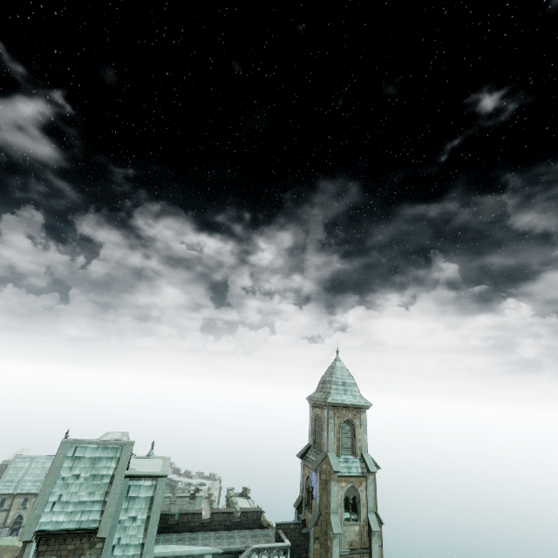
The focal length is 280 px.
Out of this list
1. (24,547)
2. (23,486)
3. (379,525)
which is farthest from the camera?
(23,486)

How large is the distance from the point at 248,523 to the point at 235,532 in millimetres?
1548

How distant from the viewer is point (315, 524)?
26688 mm

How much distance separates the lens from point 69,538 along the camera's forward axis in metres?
20.4

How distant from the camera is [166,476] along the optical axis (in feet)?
82.1

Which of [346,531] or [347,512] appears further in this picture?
[347,512]

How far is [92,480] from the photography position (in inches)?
886

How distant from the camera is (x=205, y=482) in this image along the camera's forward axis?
68.6m

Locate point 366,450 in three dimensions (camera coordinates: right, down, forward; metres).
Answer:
(9.56, 18.69, 30.44)

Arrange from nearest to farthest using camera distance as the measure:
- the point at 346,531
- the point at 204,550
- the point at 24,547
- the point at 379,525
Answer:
the point at 24,547 → the point at 204,550 → the point at 346,531 → the point at 379,525

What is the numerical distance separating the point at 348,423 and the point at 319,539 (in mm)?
10480

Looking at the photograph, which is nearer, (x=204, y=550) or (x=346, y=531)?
(x=204, y=550)

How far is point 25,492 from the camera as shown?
6034 cm

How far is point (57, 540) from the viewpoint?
20.2 m

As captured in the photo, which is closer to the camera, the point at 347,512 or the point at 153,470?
the point at 153,470

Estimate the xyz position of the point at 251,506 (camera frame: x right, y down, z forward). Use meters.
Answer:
(-4.48, 37.04, 45.50)

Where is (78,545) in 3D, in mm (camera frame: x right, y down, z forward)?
(-14680, 19541, 20469)

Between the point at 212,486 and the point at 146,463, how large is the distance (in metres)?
46.5

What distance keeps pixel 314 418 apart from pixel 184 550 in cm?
1689

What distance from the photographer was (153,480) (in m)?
24.7

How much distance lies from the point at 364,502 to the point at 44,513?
2723 centimetres

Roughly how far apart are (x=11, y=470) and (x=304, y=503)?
73094 mm

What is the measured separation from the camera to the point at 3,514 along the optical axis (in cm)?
5841
